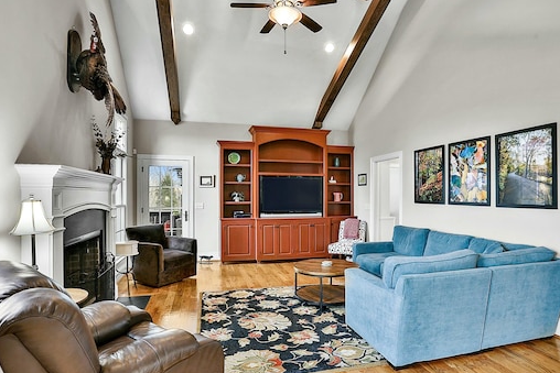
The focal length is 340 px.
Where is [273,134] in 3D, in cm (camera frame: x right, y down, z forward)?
(-11, -101, 663)

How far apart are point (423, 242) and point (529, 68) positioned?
2367 mm

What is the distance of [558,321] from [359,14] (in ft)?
15.3

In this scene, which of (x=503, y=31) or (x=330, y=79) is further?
(x=330, y=79)

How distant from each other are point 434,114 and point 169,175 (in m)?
4.82

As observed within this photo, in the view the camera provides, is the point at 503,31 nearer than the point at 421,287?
No

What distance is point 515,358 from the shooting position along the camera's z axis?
263 cm

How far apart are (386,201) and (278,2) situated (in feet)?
14.2

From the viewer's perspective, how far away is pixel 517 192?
341cm

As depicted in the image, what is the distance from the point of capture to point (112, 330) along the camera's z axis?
1867 mm

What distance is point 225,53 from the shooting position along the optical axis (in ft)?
18.4

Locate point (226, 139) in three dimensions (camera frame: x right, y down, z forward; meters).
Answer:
(-1.07, -0.95, 6.90)

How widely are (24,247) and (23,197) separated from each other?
1.19 ft

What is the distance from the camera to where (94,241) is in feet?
12.7

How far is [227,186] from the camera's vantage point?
6.94 m

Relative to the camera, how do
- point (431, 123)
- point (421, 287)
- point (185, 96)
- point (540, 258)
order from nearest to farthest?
point (421, 287) → point (540, 258) → point (431, 123) → point (185, 96)

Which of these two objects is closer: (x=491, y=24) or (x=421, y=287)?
(x=421, y=287)

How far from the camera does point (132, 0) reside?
187 inches

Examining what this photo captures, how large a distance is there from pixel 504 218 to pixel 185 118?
5.54 metres

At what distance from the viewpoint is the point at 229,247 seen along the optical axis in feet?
21.2

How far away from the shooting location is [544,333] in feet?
9.51

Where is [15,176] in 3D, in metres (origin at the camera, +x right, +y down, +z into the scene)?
(-1.86, -0.07, 2.49)

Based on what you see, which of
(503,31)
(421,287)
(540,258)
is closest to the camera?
(421,287)
